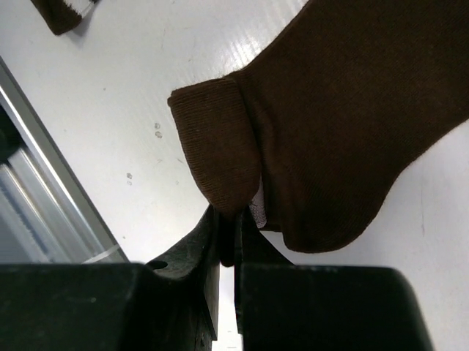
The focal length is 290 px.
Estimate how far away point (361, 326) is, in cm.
3.0
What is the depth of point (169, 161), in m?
0.172
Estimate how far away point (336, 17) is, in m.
0.114
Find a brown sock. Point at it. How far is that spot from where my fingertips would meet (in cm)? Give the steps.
Where the fingertips would meet: pixel (230, 209), depth ≈ 14.9 cm
Brown sock: pixel (360, 84), depth ≈ 11.8 cm
Ahead = object depth − fingertip depth = 11.8 − 14.9 = -3.1 cm
Right of the fingertips ≈ 5.5 cm
Down from the fingertips ≈ -5.5 cm
Straight-line distance = √(ahead² + right² + down²) = √((-3.1)² + 5.5² + (-5.5)²) = 8.4 cm
